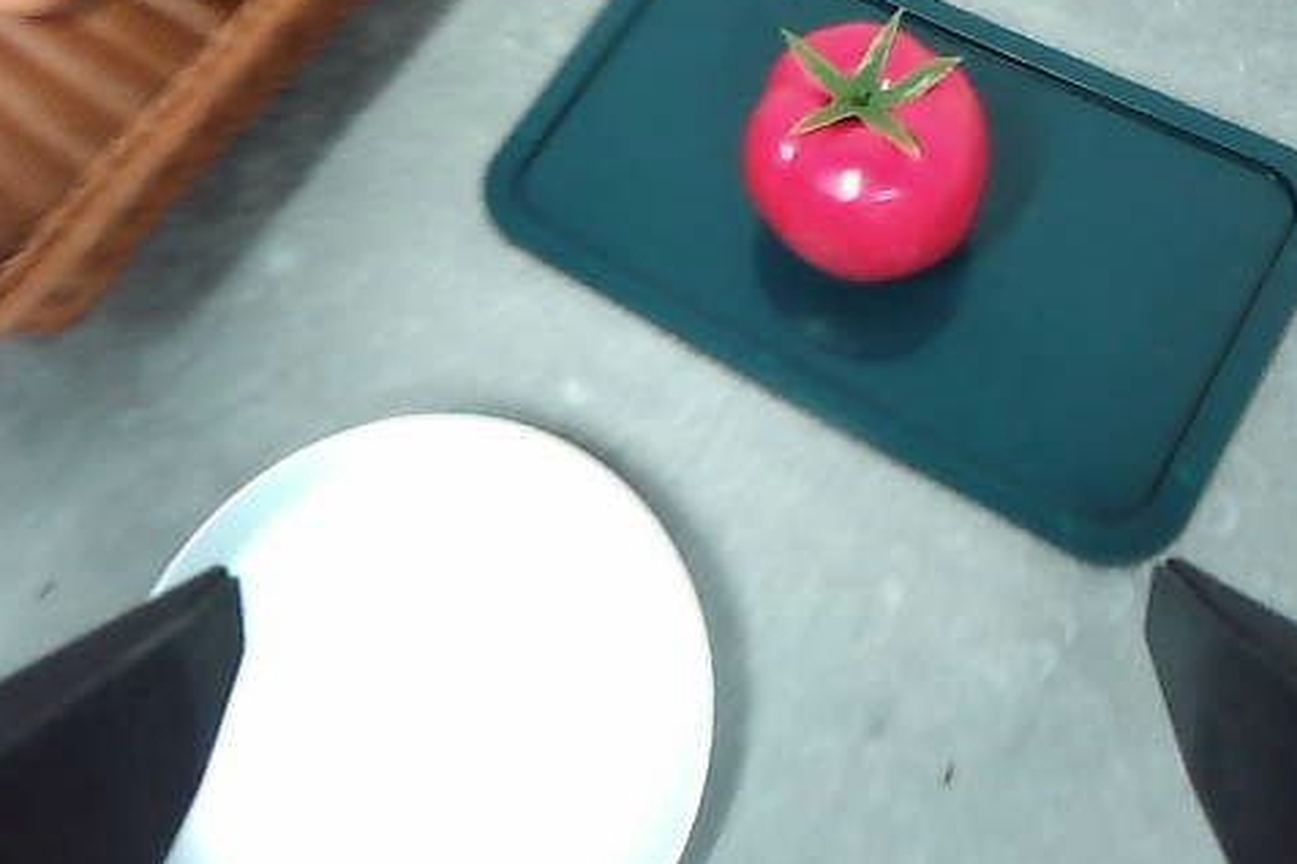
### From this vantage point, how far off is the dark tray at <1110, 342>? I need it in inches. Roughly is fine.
Approximately 16 in.

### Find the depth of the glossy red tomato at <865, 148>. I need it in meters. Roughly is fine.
I'd say 0.37 m.

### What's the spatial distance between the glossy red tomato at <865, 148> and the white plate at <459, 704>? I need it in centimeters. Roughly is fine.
They're about 21 cm apart.

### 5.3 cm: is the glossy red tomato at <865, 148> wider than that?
Yes

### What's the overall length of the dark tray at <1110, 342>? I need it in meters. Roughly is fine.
0.27 m or so.

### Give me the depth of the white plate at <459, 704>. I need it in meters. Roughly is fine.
0.38 m from the camera.

